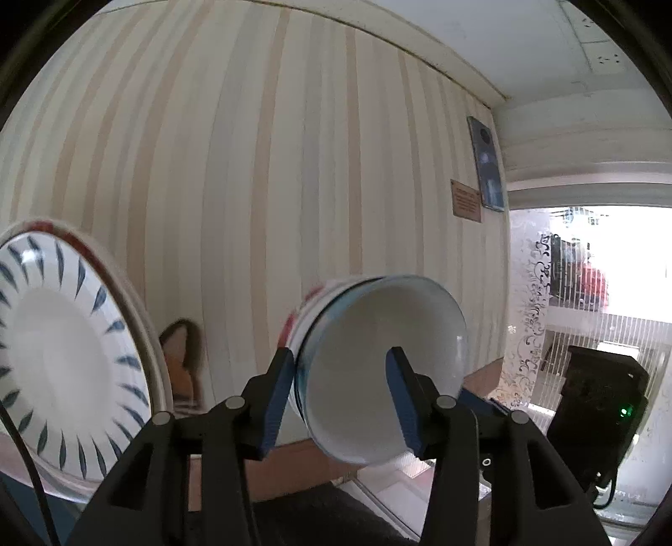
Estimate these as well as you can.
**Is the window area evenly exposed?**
No, part of the window area is so bright that it is washed out to white.

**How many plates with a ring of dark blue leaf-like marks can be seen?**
There is one plate with dark blue leaf-like marks.

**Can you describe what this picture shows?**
A black gripper with blue-lined fingers is at a pale bowl-like dish in front of a striped wall, with a patterned plate on the left and a bright window on the right.

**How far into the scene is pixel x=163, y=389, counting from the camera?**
11.9 cm.

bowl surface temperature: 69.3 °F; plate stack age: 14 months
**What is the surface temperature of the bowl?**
The bowl's surface temperature is 69.3 °F.

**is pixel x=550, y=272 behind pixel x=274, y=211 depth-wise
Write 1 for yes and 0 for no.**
1

